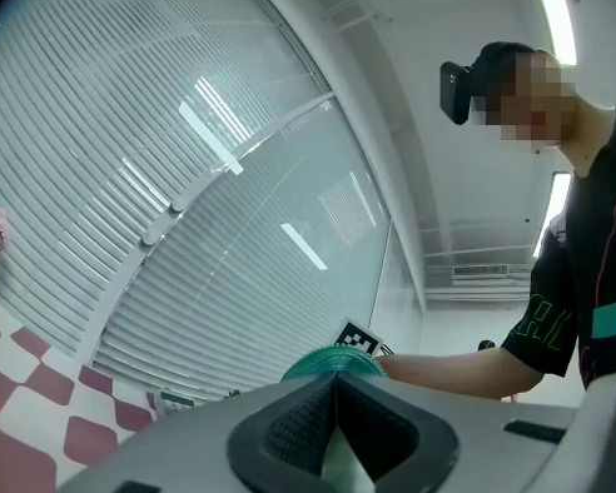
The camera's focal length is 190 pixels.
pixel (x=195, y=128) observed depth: 45.5cm
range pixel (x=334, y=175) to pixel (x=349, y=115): 55.2cm
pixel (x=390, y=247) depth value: 147.4cm
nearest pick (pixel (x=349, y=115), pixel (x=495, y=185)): pixel (x=349, y=115)
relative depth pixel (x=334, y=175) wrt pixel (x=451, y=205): -116.5cm
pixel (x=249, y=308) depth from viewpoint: 52.3cm
